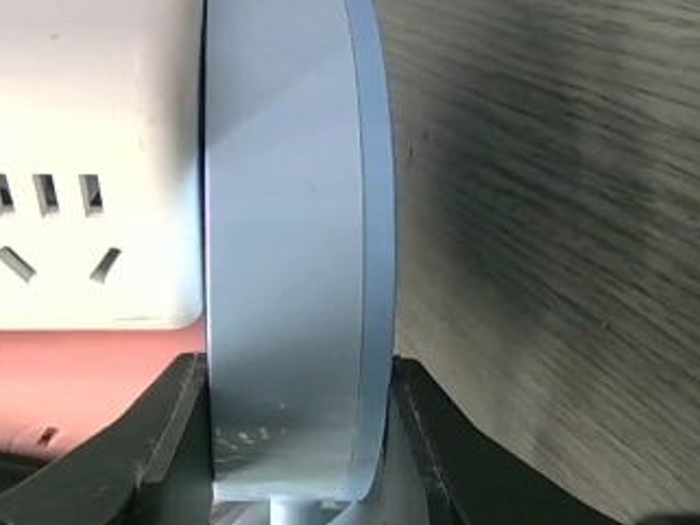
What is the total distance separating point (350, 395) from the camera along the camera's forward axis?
12.9cm

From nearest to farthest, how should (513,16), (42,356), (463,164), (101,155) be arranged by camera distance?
(101,155)
(42,356)
(513,16)
(463,164)

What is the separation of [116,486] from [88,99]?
0.168ft

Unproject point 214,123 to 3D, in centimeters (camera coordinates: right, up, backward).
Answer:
(-1.9, 2.0, -12.2)

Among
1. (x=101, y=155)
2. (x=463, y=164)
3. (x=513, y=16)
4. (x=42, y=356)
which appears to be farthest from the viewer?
(x=463, y=164)

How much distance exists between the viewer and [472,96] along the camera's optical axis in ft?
0.606

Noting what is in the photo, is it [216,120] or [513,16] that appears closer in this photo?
[216,120]

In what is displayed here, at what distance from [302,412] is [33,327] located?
45 millimetres

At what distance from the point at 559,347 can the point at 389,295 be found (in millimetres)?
58

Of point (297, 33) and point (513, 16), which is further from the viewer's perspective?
point (513, 16)

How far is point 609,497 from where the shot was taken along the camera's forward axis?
0.527 ft

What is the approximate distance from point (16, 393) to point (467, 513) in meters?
0.093

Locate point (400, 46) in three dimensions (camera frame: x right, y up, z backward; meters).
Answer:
(0.012, 0.053, -0.212)

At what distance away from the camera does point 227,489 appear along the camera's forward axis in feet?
0.463

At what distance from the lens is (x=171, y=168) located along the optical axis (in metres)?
0.118

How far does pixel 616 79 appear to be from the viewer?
0.469 feet

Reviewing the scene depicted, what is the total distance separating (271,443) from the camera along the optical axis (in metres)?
0.134

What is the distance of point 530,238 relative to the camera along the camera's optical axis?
0.566 feet

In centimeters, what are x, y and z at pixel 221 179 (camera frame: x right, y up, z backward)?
(-1.8, 1.2, -12.1)

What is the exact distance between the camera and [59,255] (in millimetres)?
125

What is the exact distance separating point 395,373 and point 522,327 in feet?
0.169

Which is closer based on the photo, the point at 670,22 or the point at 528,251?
the point at 670,22
